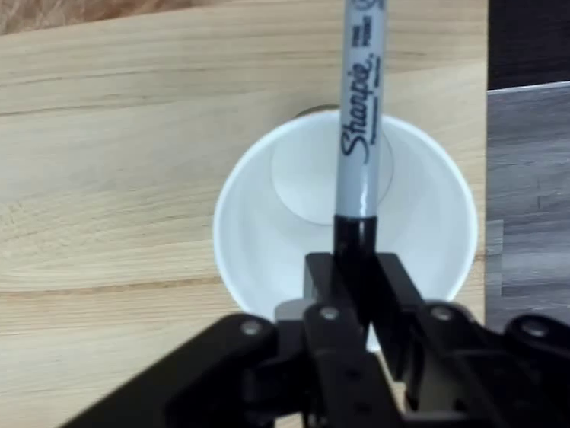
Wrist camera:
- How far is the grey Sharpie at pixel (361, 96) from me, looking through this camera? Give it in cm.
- Approximately 15.7 cm.
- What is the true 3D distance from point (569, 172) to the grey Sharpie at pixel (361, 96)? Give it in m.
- Around 1.148 m.
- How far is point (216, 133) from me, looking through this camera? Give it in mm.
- Depth: 288 mm.
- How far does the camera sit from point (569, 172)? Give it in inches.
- Maybe 45.8 in.
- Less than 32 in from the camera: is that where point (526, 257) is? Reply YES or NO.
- NO
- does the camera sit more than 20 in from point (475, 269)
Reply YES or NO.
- NO
